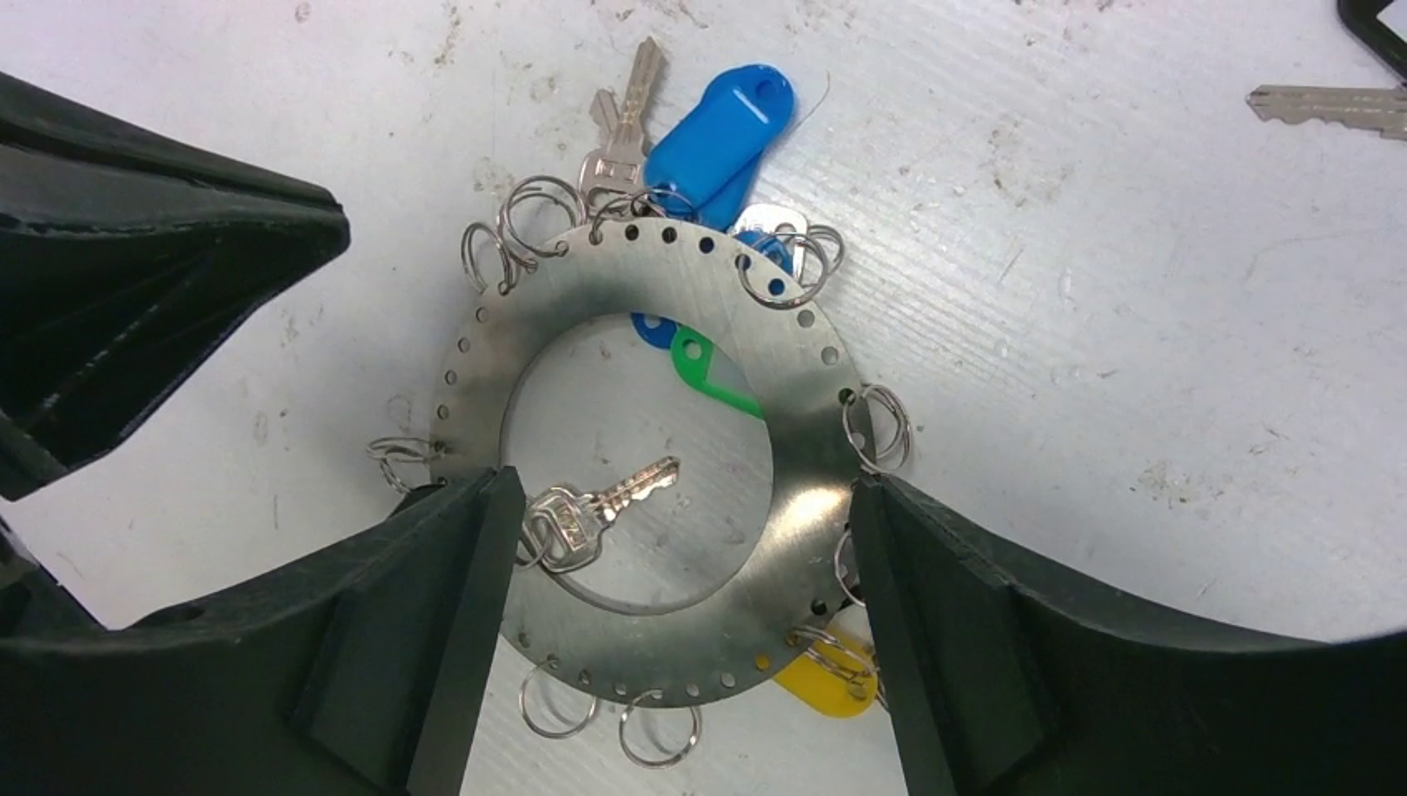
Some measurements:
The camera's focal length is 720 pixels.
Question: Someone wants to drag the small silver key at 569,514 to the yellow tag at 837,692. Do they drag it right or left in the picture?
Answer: right

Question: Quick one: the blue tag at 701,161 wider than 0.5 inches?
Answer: yes

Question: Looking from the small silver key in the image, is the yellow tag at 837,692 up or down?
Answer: down

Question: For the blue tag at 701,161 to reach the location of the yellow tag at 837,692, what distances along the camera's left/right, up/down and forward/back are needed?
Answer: 1.4 inches to the right; 5.7 inches down; 0.1 inches back

